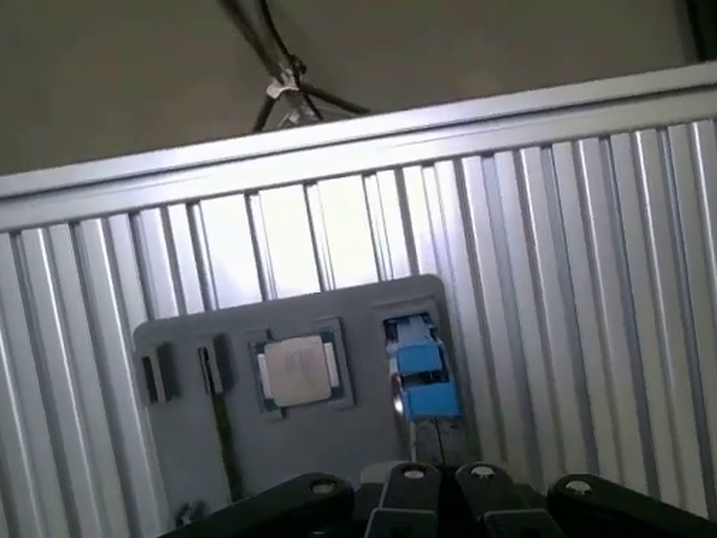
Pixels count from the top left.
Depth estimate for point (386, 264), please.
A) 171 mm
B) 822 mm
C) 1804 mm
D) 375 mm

D)

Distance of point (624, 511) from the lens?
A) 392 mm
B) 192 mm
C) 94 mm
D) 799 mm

C)

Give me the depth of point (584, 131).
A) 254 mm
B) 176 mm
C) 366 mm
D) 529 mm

C)

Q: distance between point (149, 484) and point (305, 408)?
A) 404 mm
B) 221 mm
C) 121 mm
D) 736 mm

C)

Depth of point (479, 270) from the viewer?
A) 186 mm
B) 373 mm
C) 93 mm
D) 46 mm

B)

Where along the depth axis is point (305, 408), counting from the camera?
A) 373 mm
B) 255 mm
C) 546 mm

A)

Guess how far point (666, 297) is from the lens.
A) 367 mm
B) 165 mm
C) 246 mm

A)

